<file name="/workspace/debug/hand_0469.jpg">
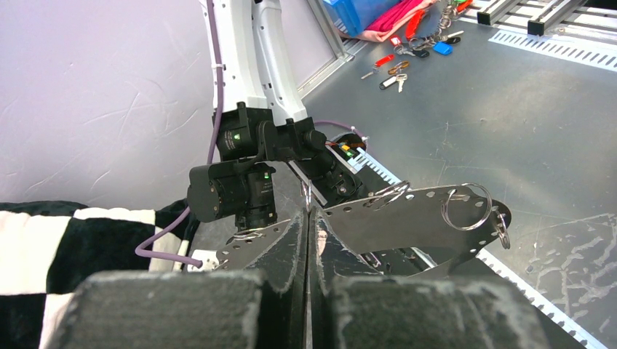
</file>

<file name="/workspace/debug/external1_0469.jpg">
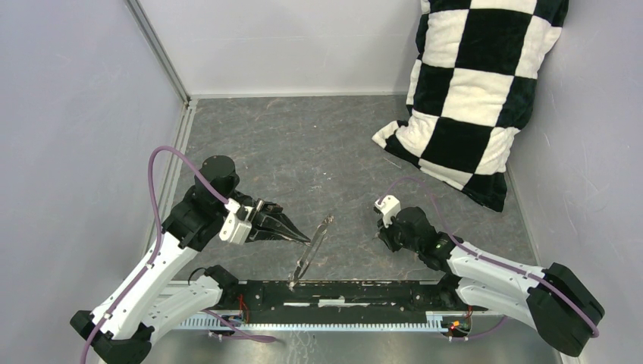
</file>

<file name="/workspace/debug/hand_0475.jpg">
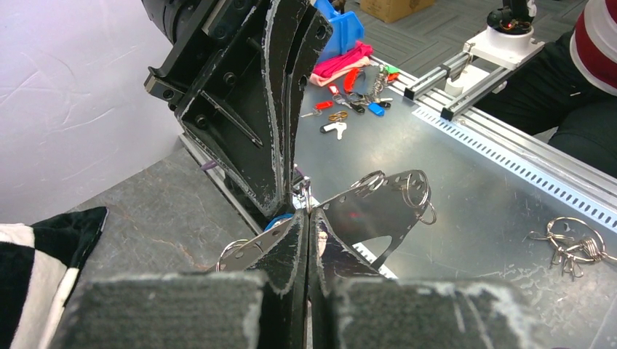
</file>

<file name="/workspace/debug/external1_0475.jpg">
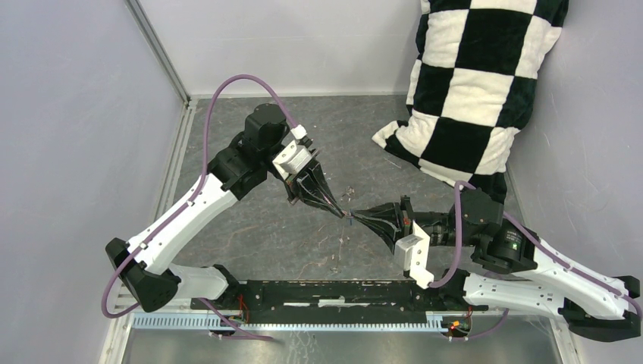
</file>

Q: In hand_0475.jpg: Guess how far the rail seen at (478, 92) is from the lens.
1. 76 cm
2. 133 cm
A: 1
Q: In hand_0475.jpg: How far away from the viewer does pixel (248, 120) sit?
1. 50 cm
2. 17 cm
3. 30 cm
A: 2
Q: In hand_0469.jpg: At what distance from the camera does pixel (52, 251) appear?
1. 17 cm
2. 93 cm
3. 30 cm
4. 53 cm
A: 4
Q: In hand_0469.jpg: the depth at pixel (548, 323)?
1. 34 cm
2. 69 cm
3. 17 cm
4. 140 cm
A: 1
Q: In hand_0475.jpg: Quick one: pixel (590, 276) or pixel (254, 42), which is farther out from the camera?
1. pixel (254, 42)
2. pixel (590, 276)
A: 2
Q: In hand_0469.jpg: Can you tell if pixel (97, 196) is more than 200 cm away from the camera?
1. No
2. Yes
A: 1
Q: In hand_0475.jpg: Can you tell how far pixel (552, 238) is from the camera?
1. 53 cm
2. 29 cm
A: 1
